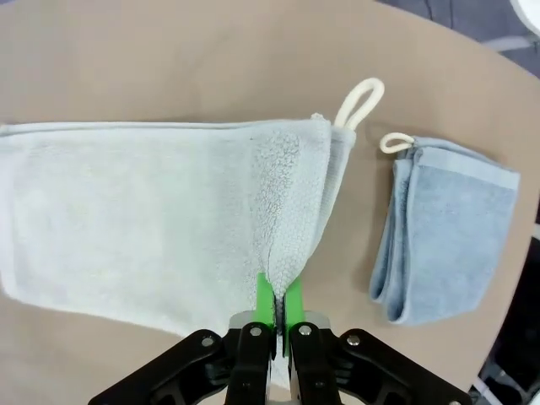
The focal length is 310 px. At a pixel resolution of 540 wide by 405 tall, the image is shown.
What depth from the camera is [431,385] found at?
7.0 cm

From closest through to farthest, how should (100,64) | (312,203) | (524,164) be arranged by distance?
(312,203)
(100,64)
(524,164)

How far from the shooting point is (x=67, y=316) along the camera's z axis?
25.8cm

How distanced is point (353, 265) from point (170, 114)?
218 millimetres

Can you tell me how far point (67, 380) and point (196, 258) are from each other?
0.256m

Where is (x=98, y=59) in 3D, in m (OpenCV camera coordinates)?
(-0.146, -0.125, 0.208)

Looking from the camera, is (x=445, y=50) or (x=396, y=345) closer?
(x=445, y=50)

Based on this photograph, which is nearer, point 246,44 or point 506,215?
point 246,44

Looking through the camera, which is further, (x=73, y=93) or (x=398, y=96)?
(x=398, y=96)

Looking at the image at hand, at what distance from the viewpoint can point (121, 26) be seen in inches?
8.04

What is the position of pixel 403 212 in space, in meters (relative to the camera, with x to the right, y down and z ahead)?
(0.122, 0.005, 0.265)

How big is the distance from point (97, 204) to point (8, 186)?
4.24 inches

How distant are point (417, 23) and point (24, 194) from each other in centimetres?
41.7

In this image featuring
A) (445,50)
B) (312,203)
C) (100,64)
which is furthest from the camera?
(445,50)

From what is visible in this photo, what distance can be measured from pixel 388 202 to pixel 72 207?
0.967ft

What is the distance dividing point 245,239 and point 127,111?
0.147m

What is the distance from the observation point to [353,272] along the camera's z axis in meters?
0.292

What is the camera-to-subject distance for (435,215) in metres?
0.268

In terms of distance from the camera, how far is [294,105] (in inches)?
9.61

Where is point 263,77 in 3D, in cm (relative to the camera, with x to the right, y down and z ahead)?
(-0.6, -10.6, 23.5)

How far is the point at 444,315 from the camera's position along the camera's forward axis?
282 mm

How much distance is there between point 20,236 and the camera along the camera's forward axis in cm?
23.1

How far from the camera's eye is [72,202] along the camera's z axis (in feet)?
0.765
